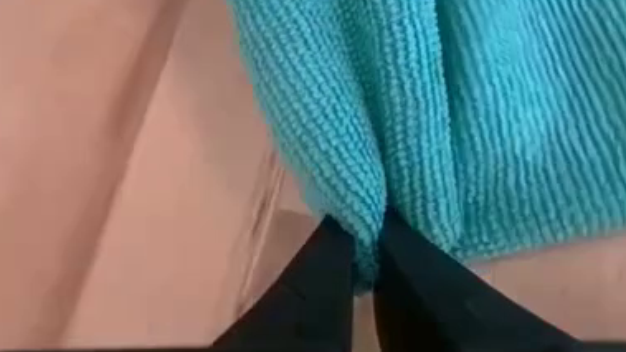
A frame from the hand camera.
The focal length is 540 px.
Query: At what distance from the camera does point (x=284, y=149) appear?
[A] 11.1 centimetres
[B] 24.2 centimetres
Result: [A]
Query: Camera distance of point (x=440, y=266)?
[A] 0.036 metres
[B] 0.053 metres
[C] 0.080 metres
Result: [C]
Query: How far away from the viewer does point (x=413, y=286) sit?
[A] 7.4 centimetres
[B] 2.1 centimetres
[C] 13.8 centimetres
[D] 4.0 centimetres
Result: [A]
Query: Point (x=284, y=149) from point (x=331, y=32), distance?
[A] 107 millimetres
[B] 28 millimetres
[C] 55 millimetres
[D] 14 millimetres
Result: [B]
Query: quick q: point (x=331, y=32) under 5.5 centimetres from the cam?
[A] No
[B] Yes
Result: [A]
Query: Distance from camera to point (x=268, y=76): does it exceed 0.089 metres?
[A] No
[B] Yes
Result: [B]
